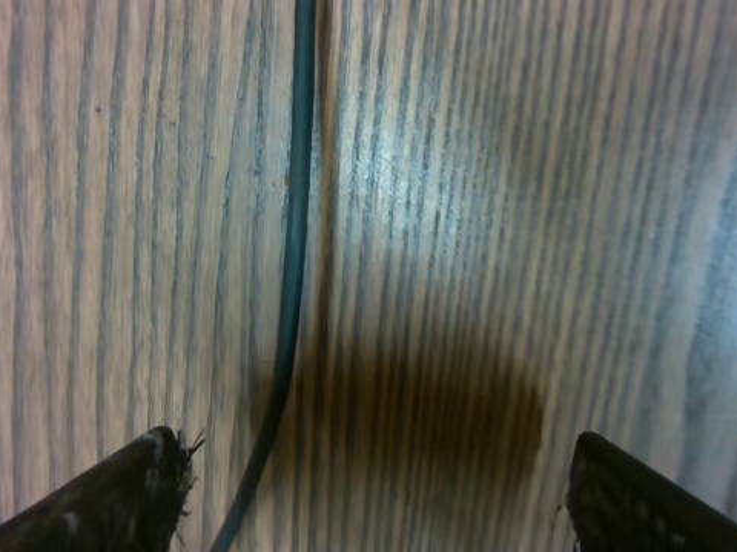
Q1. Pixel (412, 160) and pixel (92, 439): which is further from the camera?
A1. Pixel (92, 439)

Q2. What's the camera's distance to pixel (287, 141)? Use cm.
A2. Roughly 11.2 centimetres

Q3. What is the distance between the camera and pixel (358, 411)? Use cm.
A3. Roughly 11.9 centimetres

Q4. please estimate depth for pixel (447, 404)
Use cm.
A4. Roughly 11.4 centimetres

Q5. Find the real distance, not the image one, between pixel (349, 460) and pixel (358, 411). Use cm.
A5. Roughly 1.3 centimetres

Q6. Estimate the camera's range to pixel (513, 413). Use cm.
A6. Roughly 11.1 centimetres

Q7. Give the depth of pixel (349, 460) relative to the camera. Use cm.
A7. Roughly 12.2 centimetres

